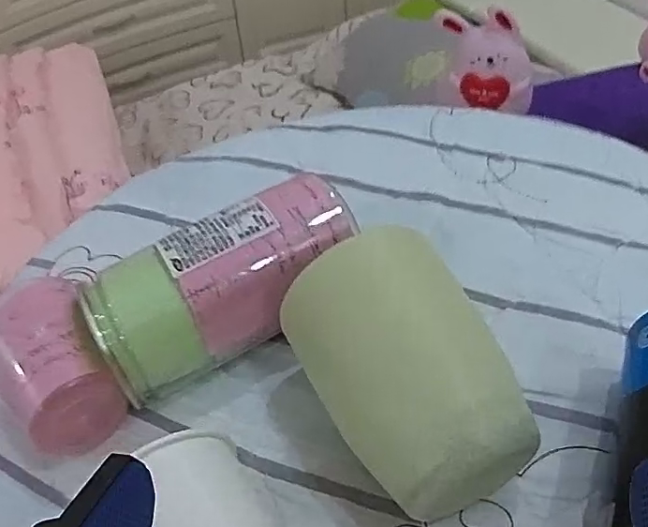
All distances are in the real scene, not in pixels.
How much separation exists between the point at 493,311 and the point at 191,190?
219mm

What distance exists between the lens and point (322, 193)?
0.906 feet

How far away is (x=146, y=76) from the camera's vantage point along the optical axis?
1.808 m

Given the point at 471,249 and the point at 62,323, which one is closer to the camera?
the point at 62,323

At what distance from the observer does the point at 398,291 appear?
0.219 metres

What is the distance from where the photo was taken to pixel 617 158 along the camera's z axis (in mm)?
372

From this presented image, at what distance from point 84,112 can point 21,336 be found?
942 millimetres

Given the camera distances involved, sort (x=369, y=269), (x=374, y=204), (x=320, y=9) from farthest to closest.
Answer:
(x=320, y=9), (x=374, y=204), (x=369, y=269)

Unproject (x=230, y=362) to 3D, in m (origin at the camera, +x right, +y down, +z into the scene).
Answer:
(-0.048, 0.049, 0.287)

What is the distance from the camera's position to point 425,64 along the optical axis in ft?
3.452

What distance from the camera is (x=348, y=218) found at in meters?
0.274

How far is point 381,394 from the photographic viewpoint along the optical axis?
0.666 ft

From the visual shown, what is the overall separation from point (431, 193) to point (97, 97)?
0.981m

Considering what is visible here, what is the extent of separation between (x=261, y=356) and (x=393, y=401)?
103mm

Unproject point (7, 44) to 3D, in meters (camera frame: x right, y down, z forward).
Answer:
(-1.017, -0.693, 1.539)

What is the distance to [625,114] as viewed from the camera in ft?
2.252

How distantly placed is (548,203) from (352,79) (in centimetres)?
94.9

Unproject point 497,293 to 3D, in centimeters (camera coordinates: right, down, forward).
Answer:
(9.3, 1.5, 29.9)

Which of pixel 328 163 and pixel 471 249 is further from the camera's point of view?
pixel 328 163

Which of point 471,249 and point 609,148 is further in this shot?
point 609,148

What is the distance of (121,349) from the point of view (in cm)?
23.9

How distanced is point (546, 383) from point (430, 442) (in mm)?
96

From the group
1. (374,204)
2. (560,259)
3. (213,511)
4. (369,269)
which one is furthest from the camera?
(374,204)
